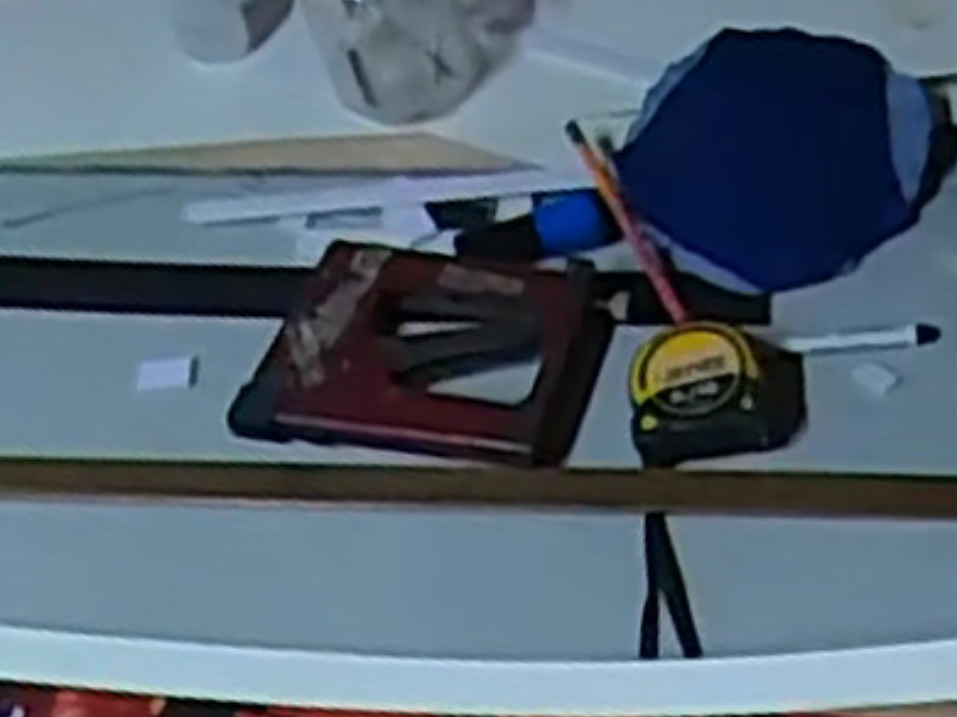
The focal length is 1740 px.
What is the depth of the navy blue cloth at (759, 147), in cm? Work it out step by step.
Opposite edges: (615, 161), (944, 163)
Real size ≈ 18.4 cm
Size in pixels = √((944 - 615)² + (163 - 161)²) = 329 px
Depth = focal length · real size / size in pixels = 1740 · 18.4 / 329 = 97.3 cm
